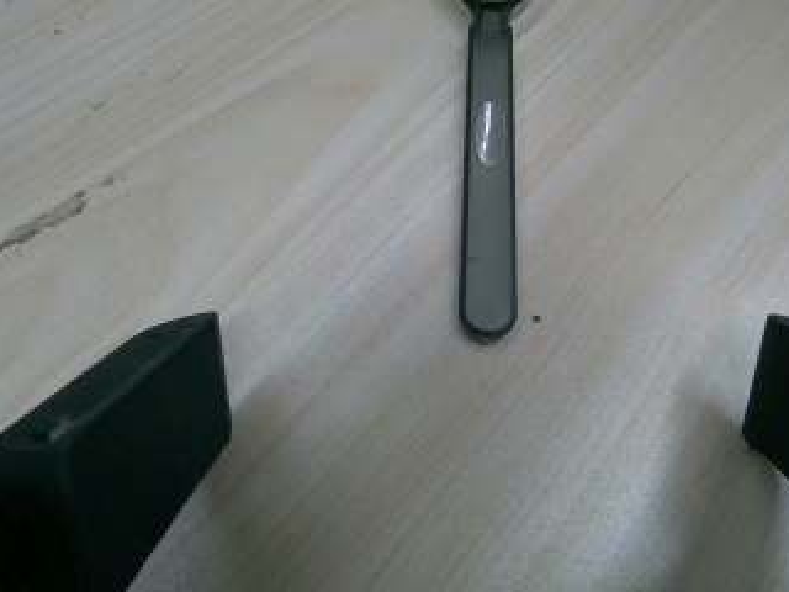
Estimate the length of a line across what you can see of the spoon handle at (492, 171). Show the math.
Physical size ≈ 1.1 cm
Edge pixels: (465, 171), (514, 171)
Size in the image = 514 - 465 = 49 px
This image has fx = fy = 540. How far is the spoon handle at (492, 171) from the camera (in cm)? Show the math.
Depth = focal length * physical size / size in the image = 540 * 1.1 / 49 = 12.1 cm
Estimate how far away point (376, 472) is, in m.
0.096
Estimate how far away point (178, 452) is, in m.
0.070
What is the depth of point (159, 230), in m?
0.118
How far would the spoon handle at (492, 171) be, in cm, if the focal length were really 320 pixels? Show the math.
Depth = focal length * physical size / size in the image = 320 * 1.1 / 49 = 7.2 cm
